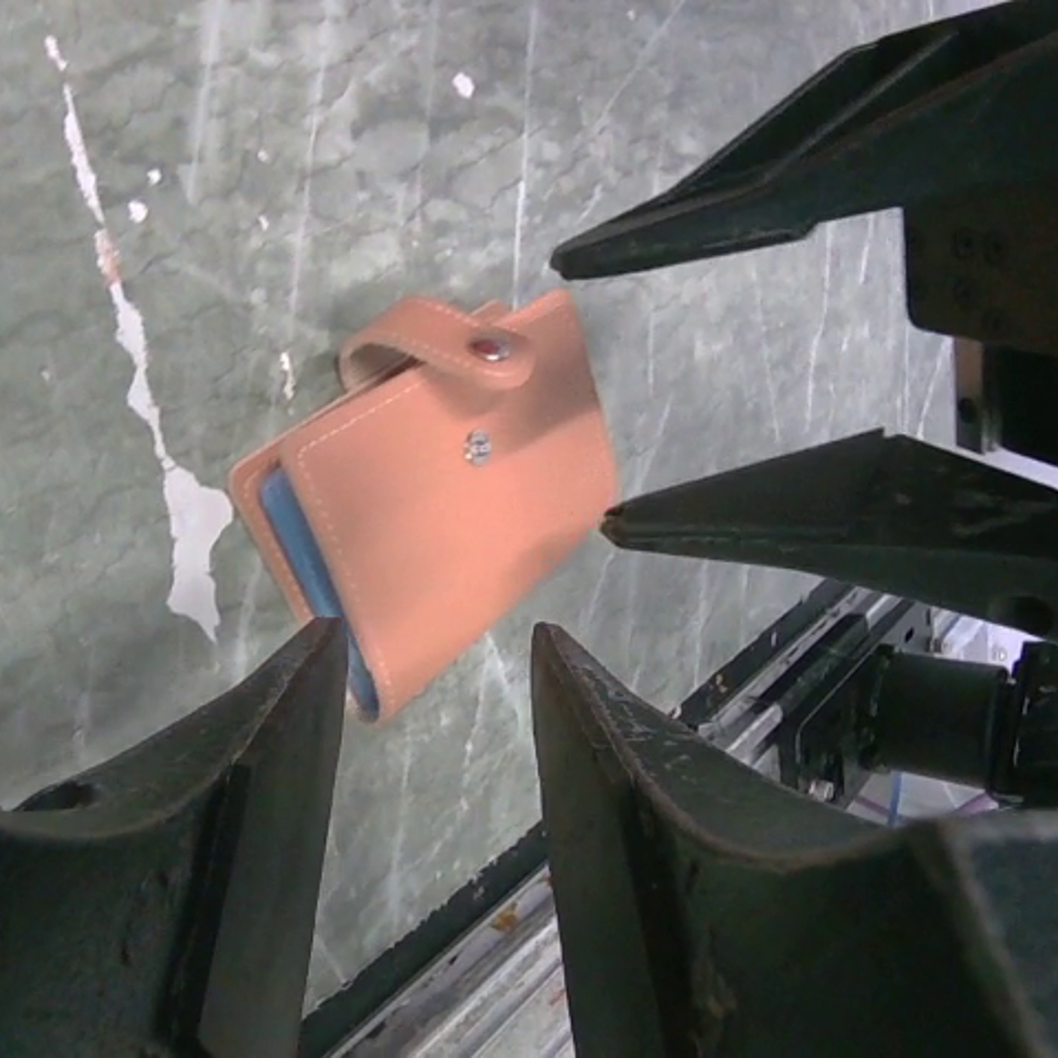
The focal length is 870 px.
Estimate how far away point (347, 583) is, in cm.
19.3
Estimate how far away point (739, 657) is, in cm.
37.9
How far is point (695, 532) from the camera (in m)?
0.176
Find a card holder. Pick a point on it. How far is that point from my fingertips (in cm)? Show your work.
Where the fingertips would meet: at (452, 643), depth ~ 14.9 cm
Card holder: at (455, 474), depth ~ 21.4 cm
Ahead = object depth - fingertip depth = 21.4 - 14.9 = 6.5 cm
Right of the fingertips ~ 0.1 cm
Down from the fingertips ~ -3.4 cm
Total distance = sqrt(ahead**2 + right**2 + down**2) = sqrt(6.5**2 + 0.1**2 + (-3.4)**2) = 7.3 cm
